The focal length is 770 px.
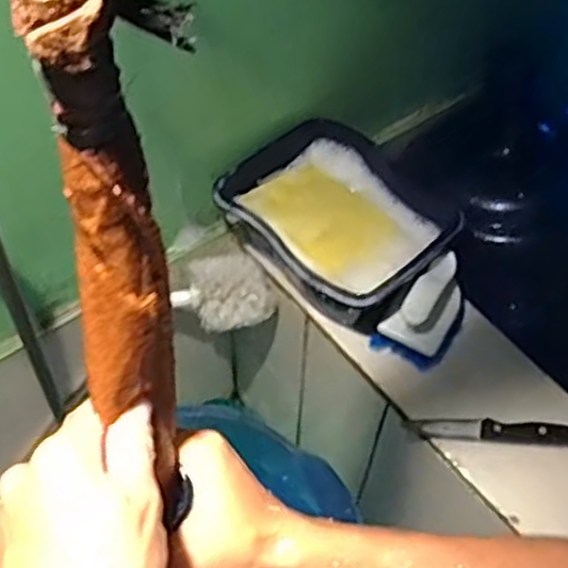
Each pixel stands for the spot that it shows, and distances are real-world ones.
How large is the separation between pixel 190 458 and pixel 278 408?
0.664 m

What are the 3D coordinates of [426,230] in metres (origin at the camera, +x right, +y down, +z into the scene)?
(0.138, -0.052, 0.743)

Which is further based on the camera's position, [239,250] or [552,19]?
[552,19]

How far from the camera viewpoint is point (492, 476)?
0.657 metres

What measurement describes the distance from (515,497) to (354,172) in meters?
0.347

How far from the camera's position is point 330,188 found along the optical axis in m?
0.783

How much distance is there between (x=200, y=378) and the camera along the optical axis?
1.060m

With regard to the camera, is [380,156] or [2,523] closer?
[2,523]

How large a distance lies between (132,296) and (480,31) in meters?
0.860

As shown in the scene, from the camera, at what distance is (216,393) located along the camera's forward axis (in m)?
1.074

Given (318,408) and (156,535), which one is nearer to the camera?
(156,535)

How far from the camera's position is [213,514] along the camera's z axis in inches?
16.48

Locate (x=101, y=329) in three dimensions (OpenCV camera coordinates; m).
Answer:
(-0.080, 0.020, 0.347)

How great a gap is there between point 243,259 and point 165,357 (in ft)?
1.337

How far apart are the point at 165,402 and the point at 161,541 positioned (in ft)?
0.272

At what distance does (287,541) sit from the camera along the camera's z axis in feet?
1.418

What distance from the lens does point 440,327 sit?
0.704 m

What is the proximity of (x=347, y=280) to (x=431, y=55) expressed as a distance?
20.45 inches

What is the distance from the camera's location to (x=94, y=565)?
1.050 ft

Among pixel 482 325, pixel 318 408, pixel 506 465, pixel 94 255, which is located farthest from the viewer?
pixel 318 408

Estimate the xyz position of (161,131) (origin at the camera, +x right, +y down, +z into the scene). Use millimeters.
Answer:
(-115, -143, 733)

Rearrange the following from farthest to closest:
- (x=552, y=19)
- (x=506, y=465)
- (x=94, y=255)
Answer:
1. (x=552, y=19)
2. (x=506, y=465)
3. (x=94, y=255)

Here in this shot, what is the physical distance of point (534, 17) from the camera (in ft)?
3.519
